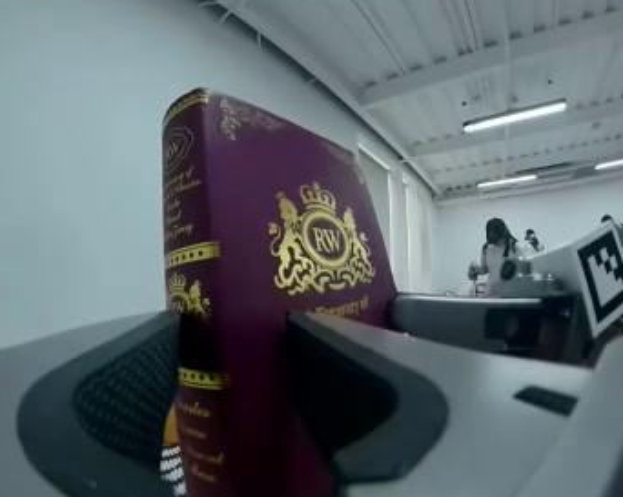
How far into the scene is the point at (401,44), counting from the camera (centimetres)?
The camera is 193.3 centimetres from the point at (401,44).
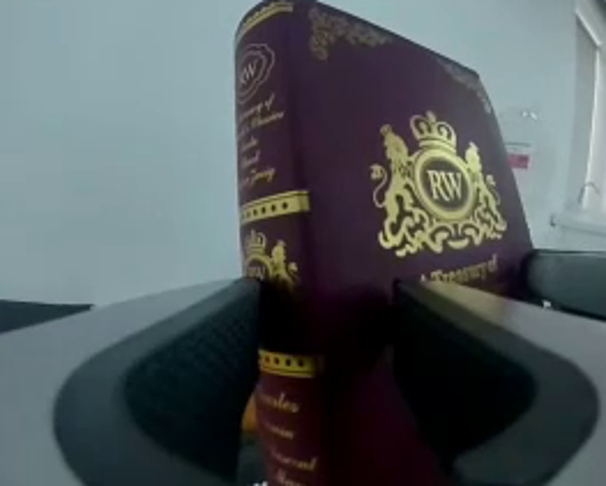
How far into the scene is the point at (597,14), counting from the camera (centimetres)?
The camera is 206.1 centimetres from the point at (597,14).
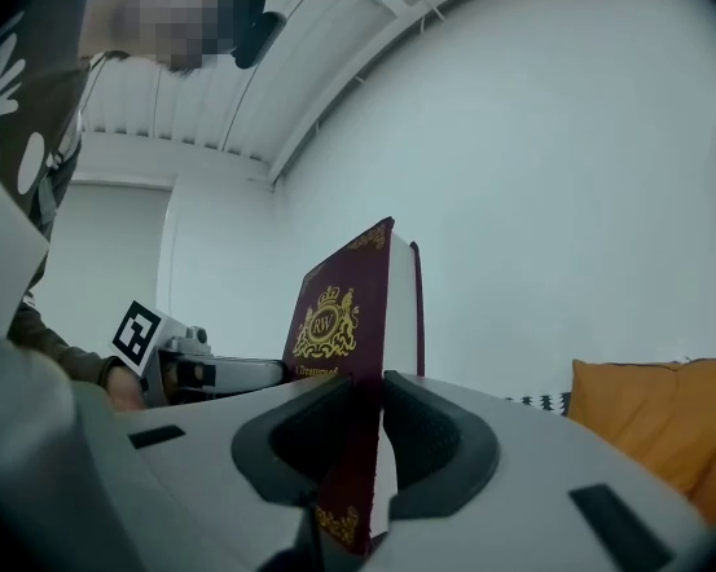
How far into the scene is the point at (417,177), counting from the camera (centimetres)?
The camera is 80.1 centimetres from the point at (417,177).
